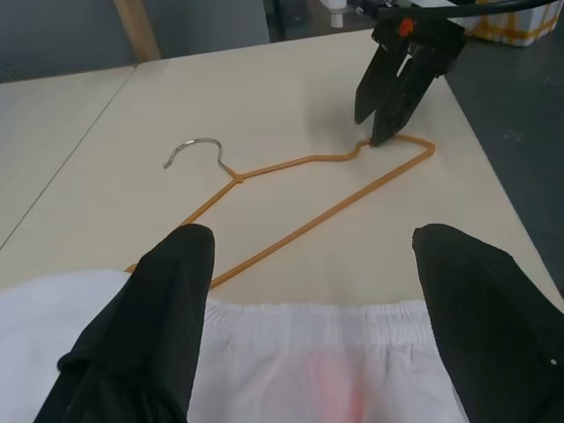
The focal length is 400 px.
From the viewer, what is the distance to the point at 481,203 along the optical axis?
0.279 metres

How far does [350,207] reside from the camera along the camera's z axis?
29.2 cm

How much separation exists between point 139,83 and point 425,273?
516 millimetres

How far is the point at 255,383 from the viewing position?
0.605ft

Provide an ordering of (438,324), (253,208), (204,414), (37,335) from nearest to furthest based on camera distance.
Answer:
(438,324) → (204,414) → (37,335) → (253,208)

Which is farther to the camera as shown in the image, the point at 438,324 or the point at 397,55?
the point at 397,55

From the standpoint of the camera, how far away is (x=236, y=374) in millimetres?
188

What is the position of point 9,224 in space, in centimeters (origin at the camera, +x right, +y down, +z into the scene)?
(-23.2, 1.1, 33.7)

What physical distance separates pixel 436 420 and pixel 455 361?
0.112 m

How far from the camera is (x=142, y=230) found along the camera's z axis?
0.305 m

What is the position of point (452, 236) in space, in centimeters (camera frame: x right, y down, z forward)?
(3.8, 0.6, 8.9)

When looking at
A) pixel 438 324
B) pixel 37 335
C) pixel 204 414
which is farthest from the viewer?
pixel 37 335

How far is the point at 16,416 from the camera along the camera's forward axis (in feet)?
0.655

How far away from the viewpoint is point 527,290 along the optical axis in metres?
0.068

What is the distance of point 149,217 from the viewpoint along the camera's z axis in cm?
31.5

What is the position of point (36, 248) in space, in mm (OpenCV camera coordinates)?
(-191, 29, 308)

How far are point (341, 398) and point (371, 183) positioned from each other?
0.175 metres

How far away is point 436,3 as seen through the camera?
24.9cm

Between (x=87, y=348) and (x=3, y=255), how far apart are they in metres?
0.308

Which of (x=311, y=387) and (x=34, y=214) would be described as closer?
(x=311, y=387)

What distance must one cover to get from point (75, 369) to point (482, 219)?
26.7 centimetres

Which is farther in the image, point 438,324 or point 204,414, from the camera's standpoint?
point 204,414

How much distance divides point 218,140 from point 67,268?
17.5 centimetres
